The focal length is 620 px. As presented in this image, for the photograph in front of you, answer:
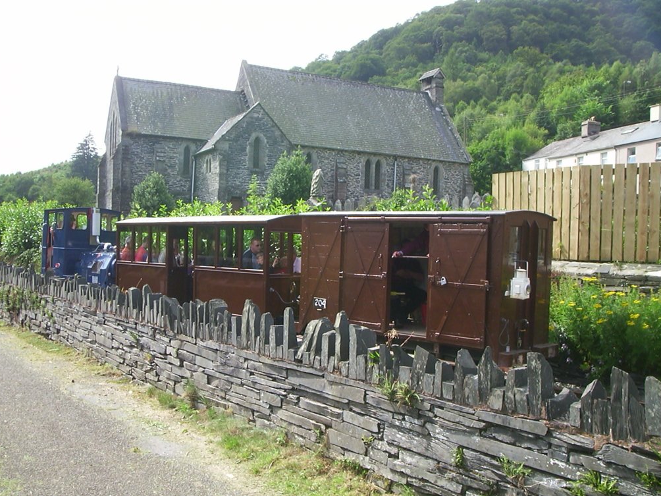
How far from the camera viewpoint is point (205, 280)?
1080 centimetres

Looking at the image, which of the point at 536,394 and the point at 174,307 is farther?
the point at 174,307

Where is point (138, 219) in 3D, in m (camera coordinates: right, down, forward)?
(-4.07, -0.60, 13.10)

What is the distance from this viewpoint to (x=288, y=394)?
670 cm

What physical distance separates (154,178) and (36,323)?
22.8 m

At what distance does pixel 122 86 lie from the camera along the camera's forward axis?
39752 millimetres

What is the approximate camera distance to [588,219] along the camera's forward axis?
11196 mm

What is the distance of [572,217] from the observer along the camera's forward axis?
1147cm

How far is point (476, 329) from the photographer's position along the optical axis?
286 inches

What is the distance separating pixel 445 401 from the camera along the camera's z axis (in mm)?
5043

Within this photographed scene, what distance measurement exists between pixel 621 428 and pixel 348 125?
40315 millimetres

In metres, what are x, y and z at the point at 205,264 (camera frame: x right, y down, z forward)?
(-2.19, 0.29, 10.87)

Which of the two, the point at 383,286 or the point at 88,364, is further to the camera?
the point at 88,364

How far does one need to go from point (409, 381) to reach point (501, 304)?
234 cm

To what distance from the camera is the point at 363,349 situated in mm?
5902

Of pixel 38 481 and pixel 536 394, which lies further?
pixel 38 481

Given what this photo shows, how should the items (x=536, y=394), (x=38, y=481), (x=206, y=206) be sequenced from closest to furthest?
1. (x=536, y=394)
2. (x=38, y=481)
3. (x=206, y=206)

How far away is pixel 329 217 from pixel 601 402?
5349 millimetres

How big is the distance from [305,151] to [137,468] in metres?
34.4

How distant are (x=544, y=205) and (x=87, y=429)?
913 cm

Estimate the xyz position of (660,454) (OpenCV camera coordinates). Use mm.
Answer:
(1954, 1226, 3705)

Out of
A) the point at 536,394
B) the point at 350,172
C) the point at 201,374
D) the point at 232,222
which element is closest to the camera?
the point at 536,394

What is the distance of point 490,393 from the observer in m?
4.76
